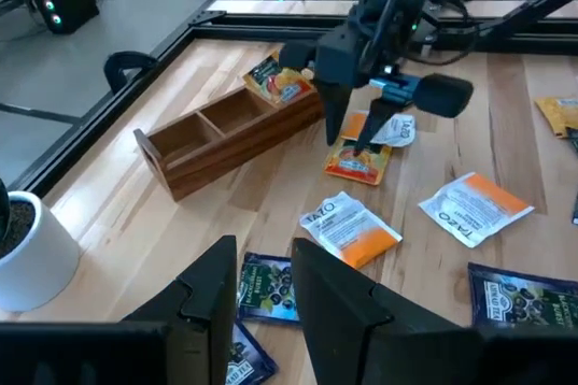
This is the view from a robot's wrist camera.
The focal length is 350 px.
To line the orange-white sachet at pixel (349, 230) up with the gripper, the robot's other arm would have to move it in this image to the left.
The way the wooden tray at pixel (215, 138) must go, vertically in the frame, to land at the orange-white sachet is down.
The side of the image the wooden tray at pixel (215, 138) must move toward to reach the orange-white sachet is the right.
